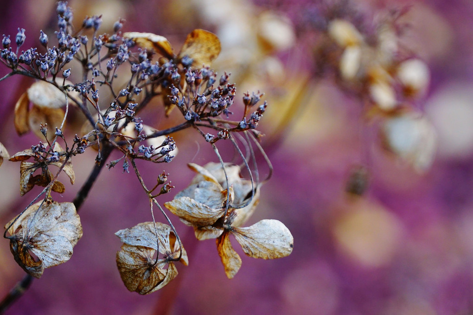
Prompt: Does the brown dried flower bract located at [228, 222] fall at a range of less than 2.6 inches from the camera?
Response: No.

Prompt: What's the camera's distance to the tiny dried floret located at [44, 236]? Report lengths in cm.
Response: Roughly 13.3 centimeters.

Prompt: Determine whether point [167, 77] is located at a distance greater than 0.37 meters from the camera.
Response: No.

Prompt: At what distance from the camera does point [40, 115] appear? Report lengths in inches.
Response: Roughly 6.6 inches.

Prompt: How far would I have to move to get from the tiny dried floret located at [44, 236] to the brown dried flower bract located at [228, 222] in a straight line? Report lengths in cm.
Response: Roughly 4.9 centimeters.

